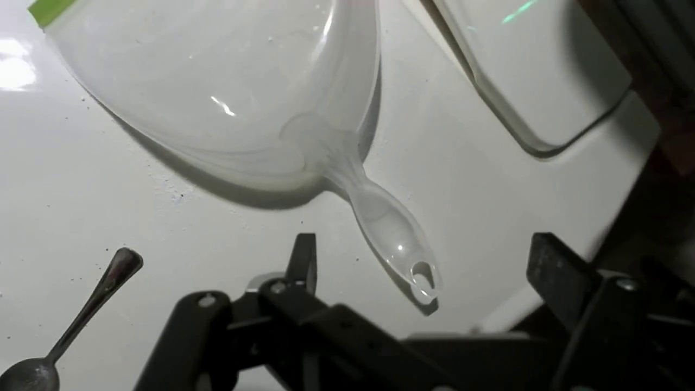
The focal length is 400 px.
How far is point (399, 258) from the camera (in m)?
0.295
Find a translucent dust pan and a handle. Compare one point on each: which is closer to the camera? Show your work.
Translucent dust pan: at (240, 77), depth ≈ 21.9 cm
Handle: at (392, 229), depth ≈ 29.5 cm
Depths: 21.9 < 29.5
Answer: translucent dust pan
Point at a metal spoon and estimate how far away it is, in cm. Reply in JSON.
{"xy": [30, 375], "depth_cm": 31.5}
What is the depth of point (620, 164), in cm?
30.2
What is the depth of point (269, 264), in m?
0.306
